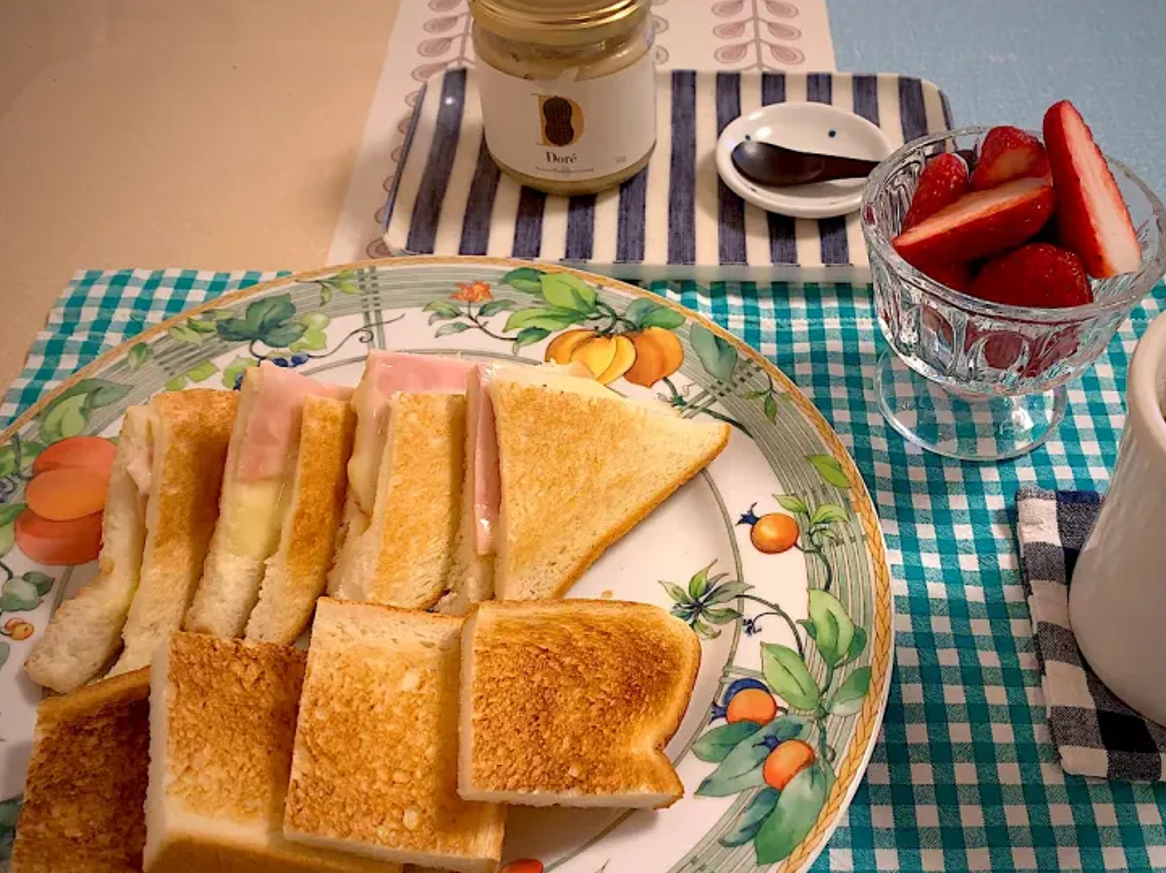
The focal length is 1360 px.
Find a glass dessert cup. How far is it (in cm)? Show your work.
Position in the image: (979, 340)
Opposite edges: (895, 427), (1131, 172)
Apparent span = √((1131 − 895)² + (427 − 172)²) = 347 px
Physical span ≈ 10.4 cm
Distance from the camera = focal length × physical span ÷ apparent span = 1360 × 10.4 ÷ 347 = 40.8 cm
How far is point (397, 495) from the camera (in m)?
0.370
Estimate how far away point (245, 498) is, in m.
0.372
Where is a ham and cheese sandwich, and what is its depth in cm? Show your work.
Position in the image: (143, 539)
Opposite edges: (68, 691), (211, 390)
Apparent span = √((211 − 68)² + (691 − 390)²) = 333 px
Physical span ≈ 9.1 cm
Distance from the camera = focal length × physical span ÷ apparent span = 1360 × 9.1 ÷ 333 = 37.2 cm
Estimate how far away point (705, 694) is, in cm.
35.7
